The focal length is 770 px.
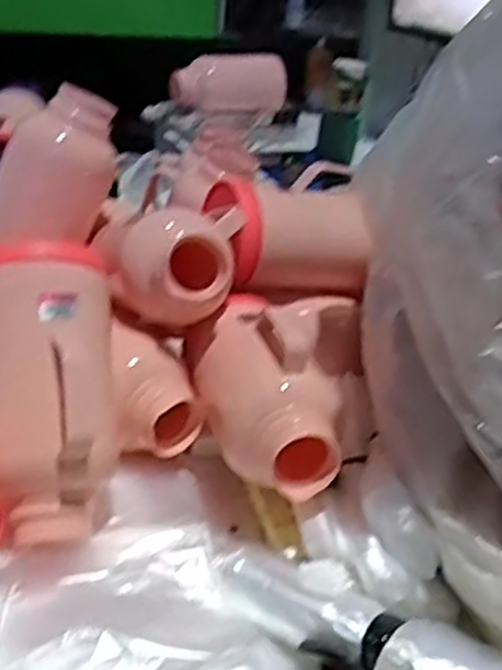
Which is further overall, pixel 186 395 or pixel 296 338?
pixel 186 395

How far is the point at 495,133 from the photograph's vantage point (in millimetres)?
561

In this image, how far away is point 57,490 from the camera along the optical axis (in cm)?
67.6

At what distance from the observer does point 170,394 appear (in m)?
0.819

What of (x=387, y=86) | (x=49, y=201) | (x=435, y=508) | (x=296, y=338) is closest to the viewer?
(x=435, y=508)

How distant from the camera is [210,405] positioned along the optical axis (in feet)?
2.664

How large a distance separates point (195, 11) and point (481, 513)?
5.706 ft

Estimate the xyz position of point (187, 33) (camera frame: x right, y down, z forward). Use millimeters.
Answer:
(-167, -804, 2085)

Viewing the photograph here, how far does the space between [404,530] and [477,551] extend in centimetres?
7.5

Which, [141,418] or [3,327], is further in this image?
[141,418]

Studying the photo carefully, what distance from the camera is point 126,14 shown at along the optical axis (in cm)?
205.0

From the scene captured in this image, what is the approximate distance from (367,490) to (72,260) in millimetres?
358

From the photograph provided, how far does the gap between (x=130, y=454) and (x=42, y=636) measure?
223 mm

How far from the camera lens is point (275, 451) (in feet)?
2.330

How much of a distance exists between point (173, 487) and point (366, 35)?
1360 millimetres

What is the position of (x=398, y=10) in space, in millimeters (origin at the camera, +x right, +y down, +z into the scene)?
(324, -713, 1693)

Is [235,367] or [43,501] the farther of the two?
[235,367]

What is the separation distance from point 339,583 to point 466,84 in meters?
0.433

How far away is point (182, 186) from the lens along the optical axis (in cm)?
106.5

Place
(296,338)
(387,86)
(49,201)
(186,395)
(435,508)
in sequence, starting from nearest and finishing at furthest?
(435,508)
(296,338)
(186,395)
(49,201)
(387,86)

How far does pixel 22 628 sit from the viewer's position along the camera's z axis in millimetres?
613

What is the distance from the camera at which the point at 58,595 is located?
0.635m

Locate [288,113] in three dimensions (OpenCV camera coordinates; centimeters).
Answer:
(9.1, -52.8, 184.8)
